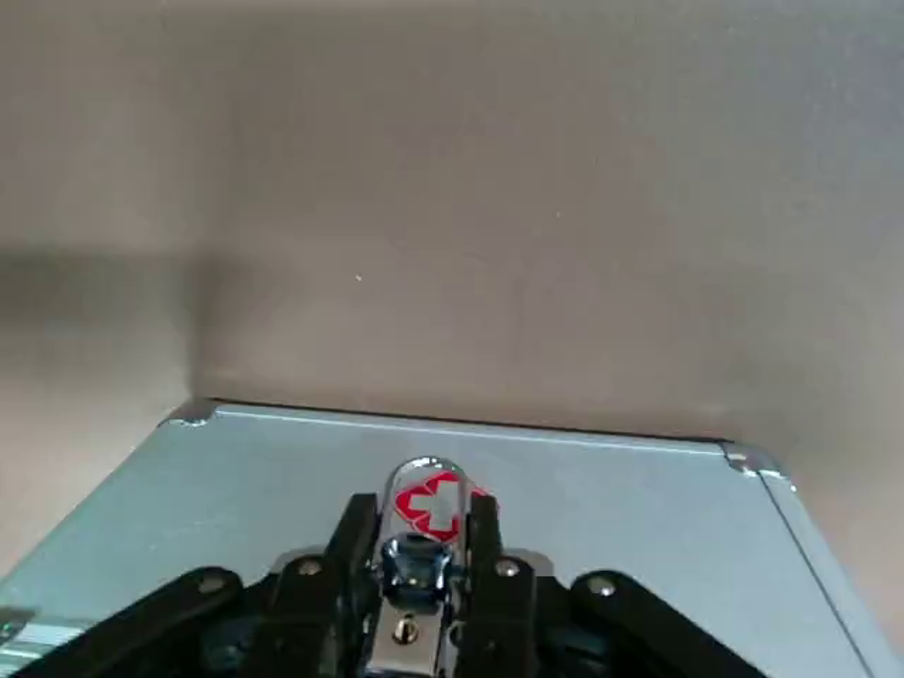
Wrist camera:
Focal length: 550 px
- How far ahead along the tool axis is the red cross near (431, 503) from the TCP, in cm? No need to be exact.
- 1 cm
